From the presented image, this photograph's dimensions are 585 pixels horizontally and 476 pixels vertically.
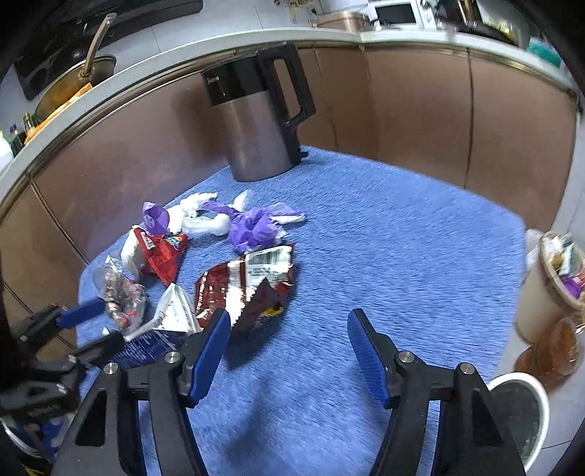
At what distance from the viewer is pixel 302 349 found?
0.17 m

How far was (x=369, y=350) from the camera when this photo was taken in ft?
0.27

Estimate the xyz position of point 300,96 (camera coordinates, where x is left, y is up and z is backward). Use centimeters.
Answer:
(-2.0, 26.2, -30.8)

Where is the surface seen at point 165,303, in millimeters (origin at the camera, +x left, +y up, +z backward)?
(116, -46, -186)

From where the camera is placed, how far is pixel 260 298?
16.8cm

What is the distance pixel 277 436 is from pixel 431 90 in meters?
1.01

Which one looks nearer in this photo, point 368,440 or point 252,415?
point 368,440

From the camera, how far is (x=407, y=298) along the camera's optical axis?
6.69 inches

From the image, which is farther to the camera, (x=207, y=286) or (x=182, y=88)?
(x=182, y=88)

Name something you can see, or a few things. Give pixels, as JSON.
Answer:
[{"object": "chip bag", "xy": [252, 286]}]

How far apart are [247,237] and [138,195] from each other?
35.4 cm

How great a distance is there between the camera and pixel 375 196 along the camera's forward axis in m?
0.28

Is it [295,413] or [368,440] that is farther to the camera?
[295,413]

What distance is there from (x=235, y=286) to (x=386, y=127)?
3.255 ft

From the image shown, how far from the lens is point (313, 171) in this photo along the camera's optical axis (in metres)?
0.38

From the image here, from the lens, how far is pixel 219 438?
121mm

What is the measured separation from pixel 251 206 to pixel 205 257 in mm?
113

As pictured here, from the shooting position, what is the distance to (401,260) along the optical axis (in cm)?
20.0
